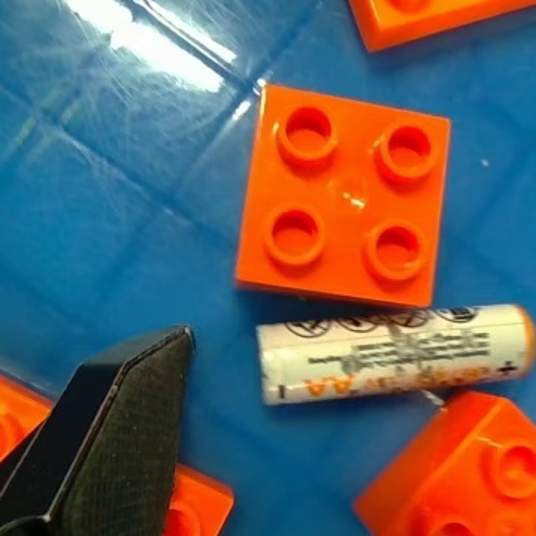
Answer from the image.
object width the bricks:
3.3 centimeters.
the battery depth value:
10.2 centimeters.
